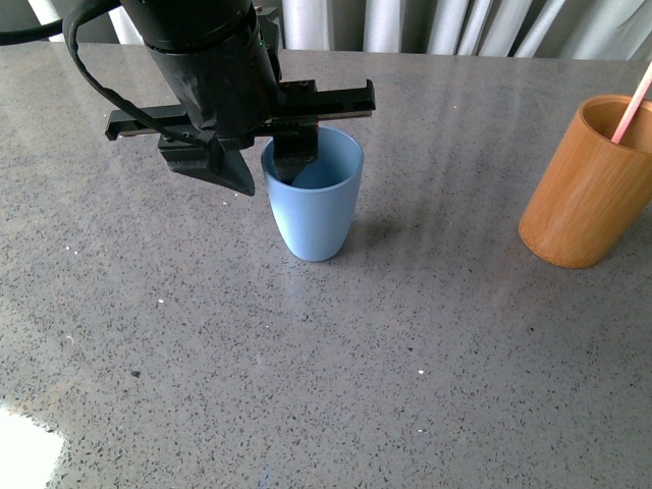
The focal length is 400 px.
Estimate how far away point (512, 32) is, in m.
0.625
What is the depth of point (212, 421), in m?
0.287
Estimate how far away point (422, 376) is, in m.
0.310
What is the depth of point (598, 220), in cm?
33.2
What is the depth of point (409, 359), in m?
0.317
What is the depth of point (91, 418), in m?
0.288
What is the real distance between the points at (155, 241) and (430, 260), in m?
0.269
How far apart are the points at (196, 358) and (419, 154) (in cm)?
34.3
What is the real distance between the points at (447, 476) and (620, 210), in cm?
24.6
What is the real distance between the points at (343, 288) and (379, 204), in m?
0.117
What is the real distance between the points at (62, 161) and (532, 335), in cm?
53.1
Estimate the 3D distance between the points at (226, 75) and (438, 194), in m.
0.302
